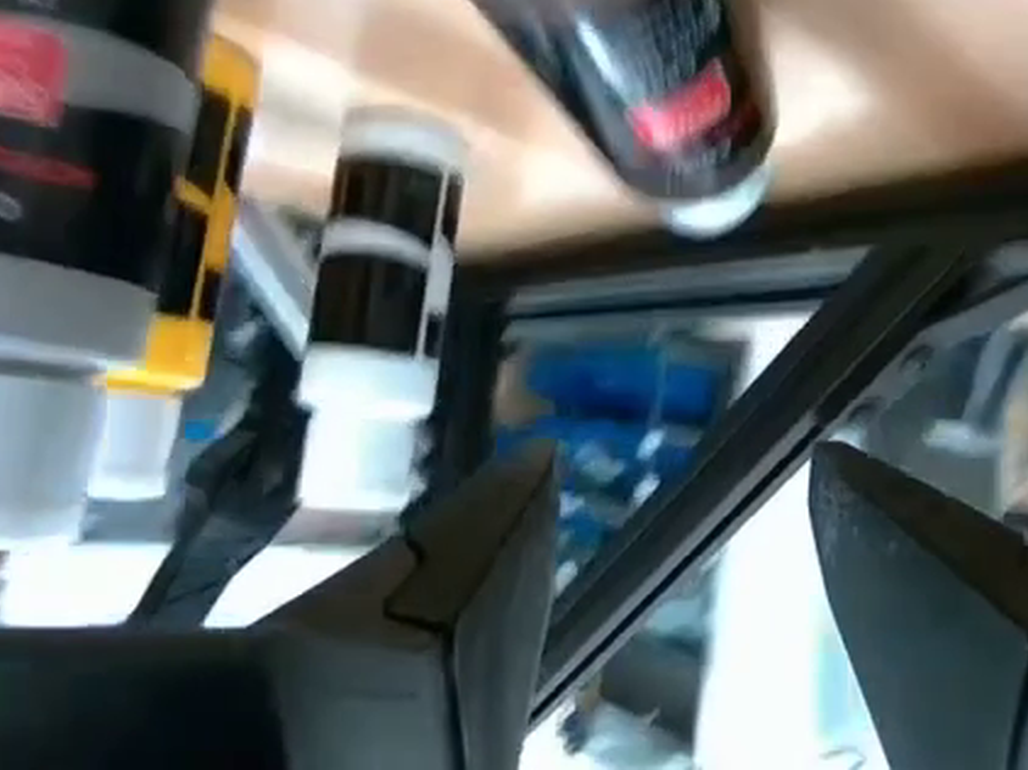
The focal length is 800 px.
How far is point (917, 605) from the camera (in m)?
0.077
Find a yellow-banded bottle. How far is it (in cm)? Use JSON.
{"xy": [144, 391], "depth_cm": 16.4}
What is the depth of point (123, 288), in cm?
10.8
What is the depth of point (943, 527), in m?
0.076
